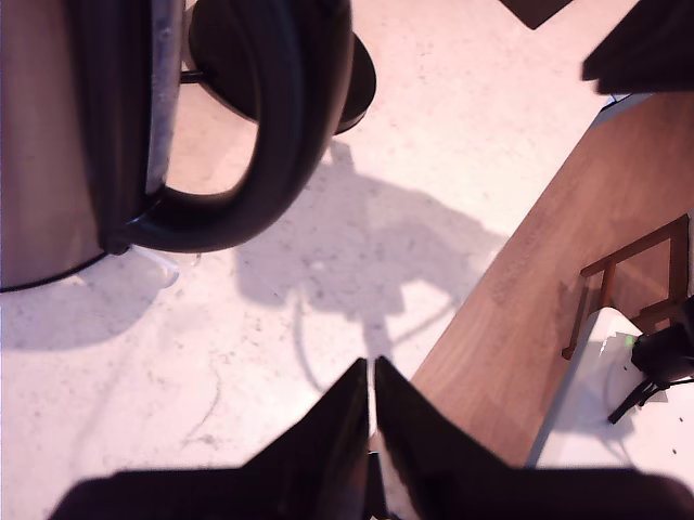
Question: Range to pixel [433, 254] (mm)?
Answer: I'd say 369 mm.

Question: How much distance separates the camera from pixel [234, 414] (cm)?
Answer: I'd estimate 25.5 cm.

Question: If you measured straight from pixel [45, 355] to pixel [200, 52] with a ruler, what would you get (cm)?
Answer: I get 23.3 cm.

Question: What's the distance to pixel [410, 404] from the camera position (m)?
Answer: Its depth is about 0.102 m.

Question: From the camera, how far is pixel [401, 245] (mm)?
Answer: Somewhere near 361 mm.

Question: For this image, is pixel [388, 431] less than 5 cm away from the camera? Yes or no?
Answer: no

